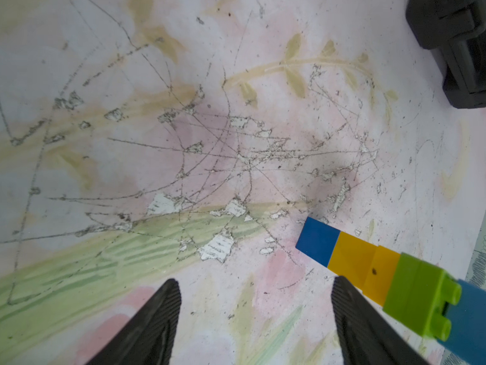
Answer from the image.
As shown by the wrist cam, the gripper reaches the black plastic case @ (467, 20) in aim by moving up.
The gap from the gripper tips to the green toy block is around 8.3 cm.
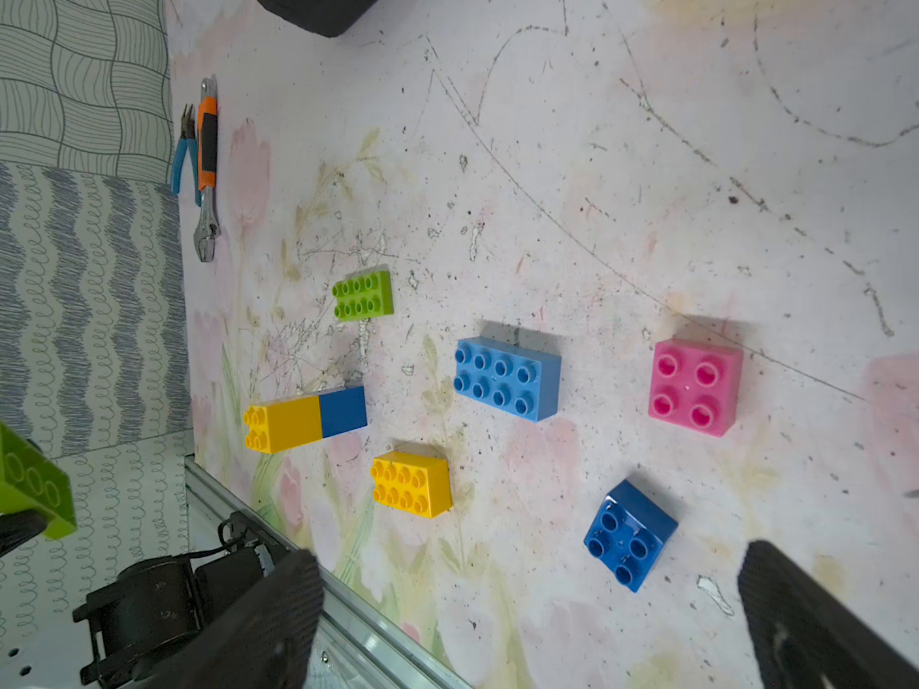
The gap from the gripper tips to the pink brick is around 11.5 cm.
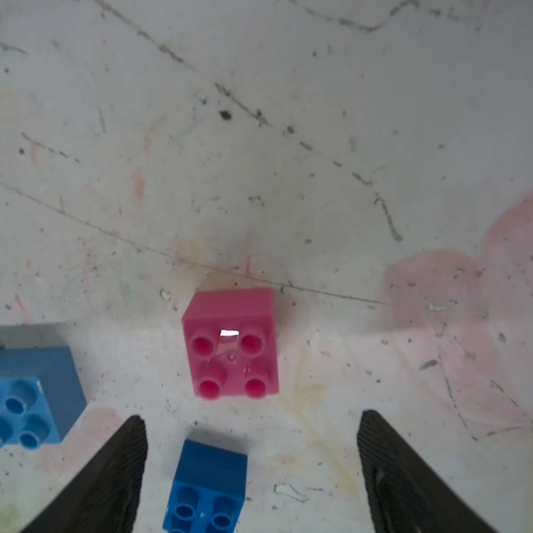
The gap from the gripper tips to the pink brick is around 2.1 cm.
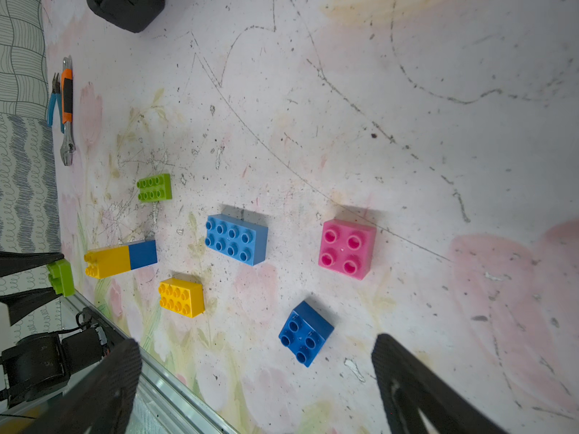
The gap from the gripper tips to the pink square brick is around 9.7 cm.
